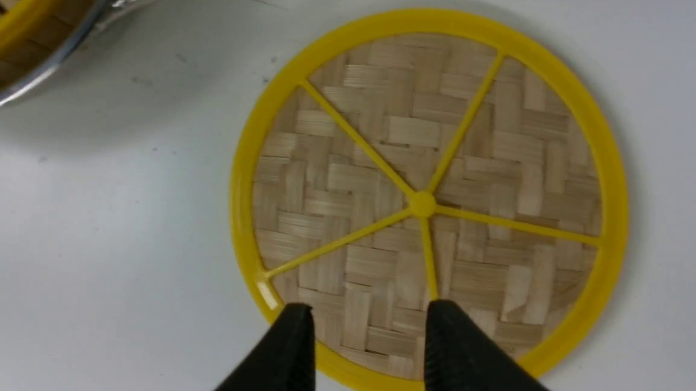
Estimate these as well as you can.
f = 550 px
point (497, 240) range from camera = 29.3 cm
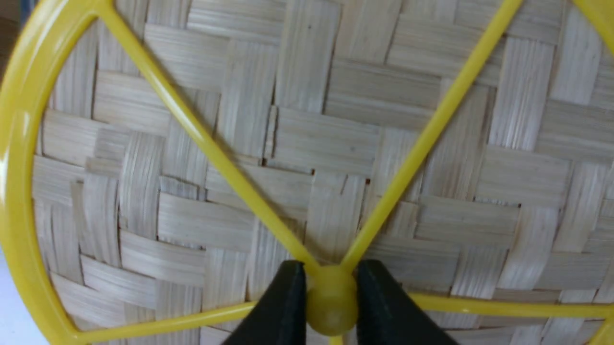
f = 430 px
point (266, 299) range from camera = 9.3 cm
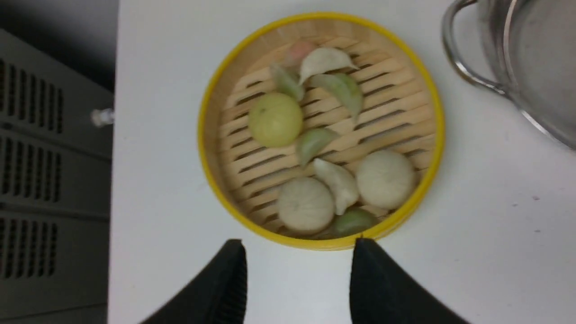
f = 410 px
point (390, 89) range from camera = 39.6 cm
